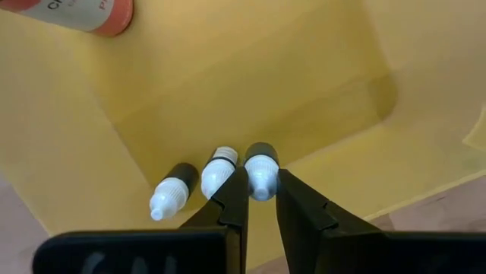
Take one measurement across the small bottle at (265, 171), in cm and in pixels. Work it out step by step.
True size ≈ 1.2 cm
Edge pixels: (247, 171), (277, 171)
Apparent size = 277 - 247 = 30 px
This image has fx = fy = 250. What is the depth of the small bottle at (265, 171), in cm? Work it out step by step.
Distance = focal length · true size / apparent size = 250 · 1.2 / 30 = 10.0 cm
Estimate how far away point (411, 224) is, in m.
0.162
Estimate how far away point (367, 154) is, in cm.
15.3
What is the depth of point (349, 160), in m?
0.154
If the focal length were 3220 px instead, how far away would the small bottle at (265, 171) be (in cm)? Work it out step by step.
Distance = focal length · true size / apparent size = 3220 · 1.2 / 30 = 128.8 cm
